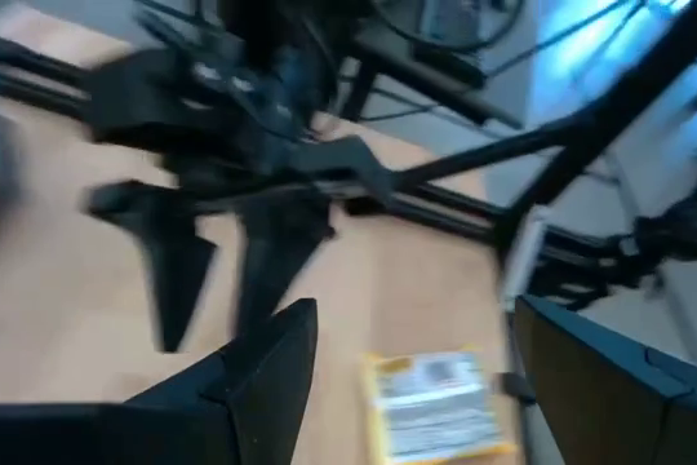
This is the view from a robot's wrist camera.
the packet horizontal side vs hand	right
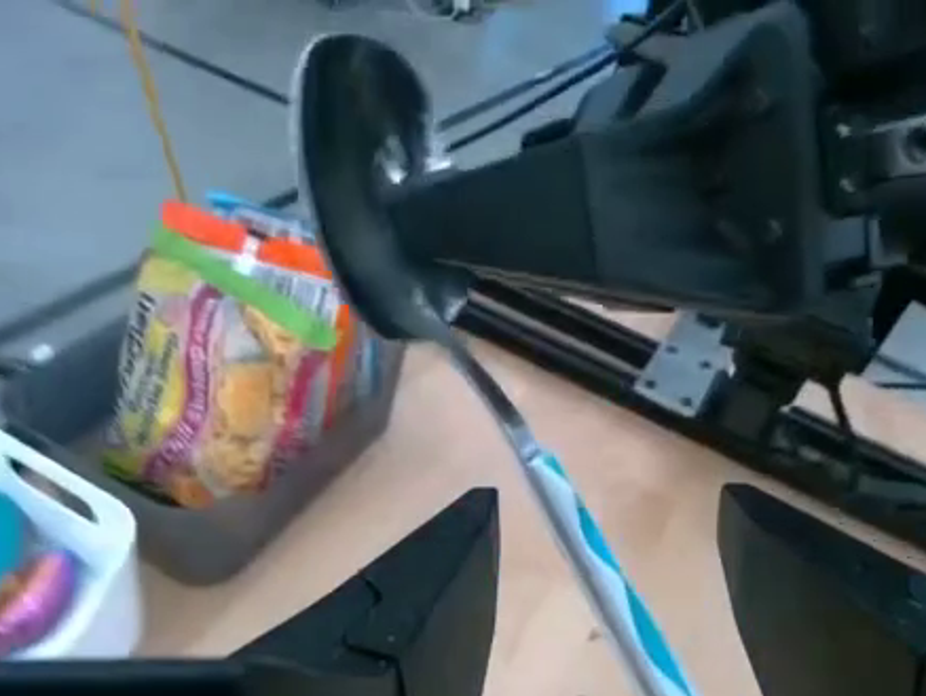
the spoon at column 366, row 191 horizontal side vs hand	left
